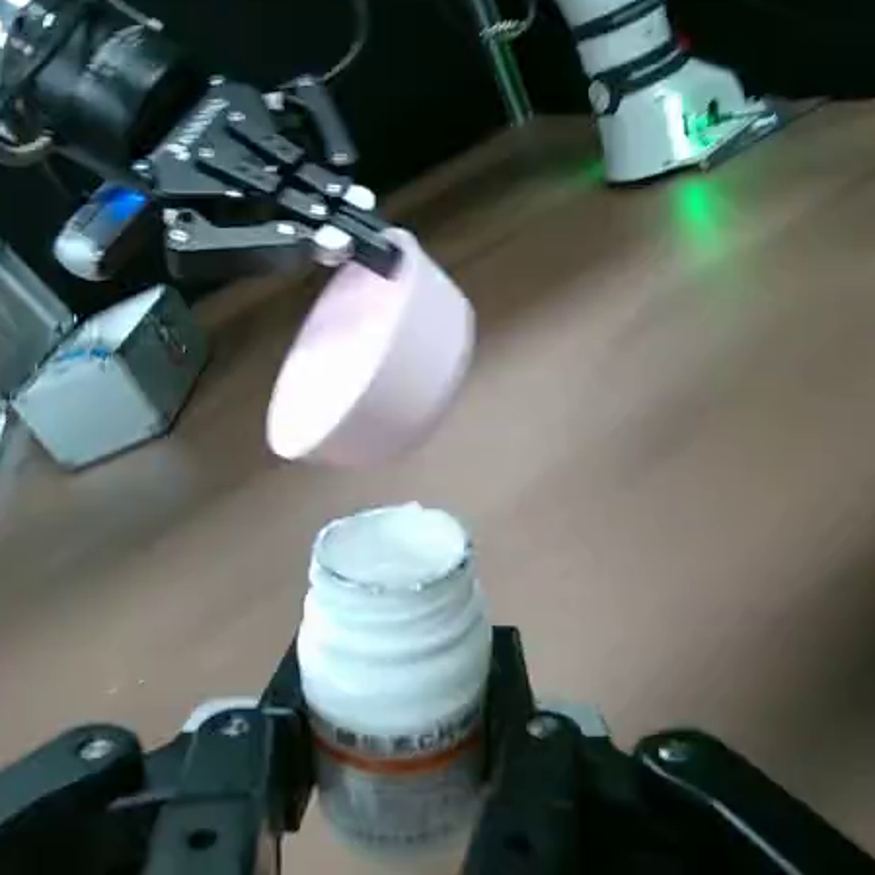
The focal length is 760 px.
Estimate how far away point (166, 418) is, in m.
0.953
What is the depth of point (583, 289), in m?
0.786
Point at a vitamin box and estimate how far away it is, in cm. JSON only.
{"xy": [394, 663], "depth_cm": 11.8}
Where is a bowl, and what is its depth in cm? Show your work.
Position in the image: (375, 357)
Opposite edges: (326, 463), (430, 255)
Apparent size = sqrt((430 - 326)^2 + (463 - 255)^2) = 233 px
Actual size ≈ 10.2 cm
Distance = focal length * actual size / apparent size = 760 * 10.2 / 233 = 33.3 cm
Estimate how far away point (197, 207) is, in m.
0.344
